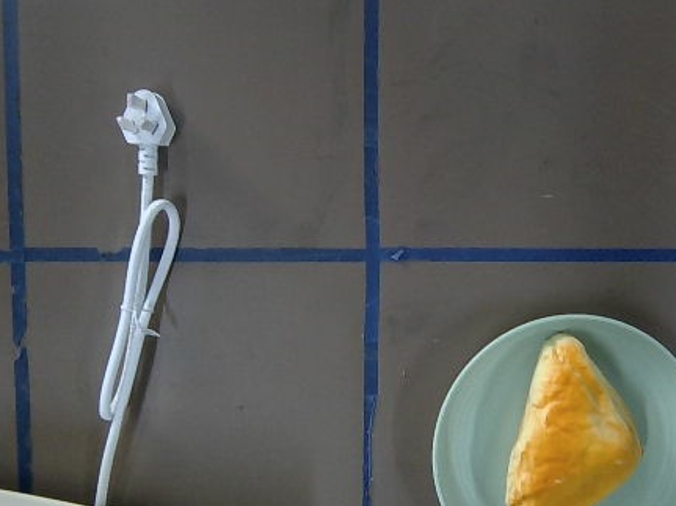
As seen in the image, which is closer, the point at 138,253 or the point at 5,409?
the point at 138,253

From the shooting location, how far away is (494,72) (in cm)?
50.8

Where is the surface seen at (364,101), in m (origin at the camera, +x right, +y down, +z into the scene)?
(0.019, -0.107, 0.512)

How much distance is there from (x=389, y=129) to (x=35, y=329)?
28.5 centimetres

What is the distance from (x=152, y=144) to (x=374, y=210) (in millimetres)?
156

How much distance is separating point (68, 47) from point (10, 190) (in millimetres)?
106

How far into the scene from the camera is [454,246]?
517 mm

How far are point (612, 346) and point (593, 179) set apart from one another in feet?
0.40

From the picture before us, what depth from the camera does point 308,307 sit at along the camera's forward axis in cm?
52.2

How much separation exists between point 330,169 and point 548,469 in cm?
25.4

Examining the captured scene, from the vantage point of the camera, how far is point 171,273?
523mm

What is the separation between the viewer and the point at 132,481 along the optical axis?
0.53m

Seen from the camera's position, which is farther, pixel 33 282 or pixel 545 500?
pixel 33 282

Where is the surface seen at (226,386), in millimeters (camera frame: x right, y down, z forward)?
(-79, 95, 526)

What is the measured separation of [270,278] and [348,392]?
10.0 centimetres

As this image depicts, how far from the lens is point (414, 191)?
51.5 centimetres

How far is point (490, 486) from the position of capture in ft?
1.71

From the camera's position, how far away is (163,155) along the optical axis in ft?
1.70

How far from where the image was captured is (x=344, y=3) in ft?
1.67

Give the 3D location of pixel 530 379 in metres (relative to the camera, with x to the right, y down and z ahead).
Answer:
(0.139, 0.092, 0.516)

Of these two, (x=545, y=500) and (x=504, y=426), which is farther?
(x=504, y=426)
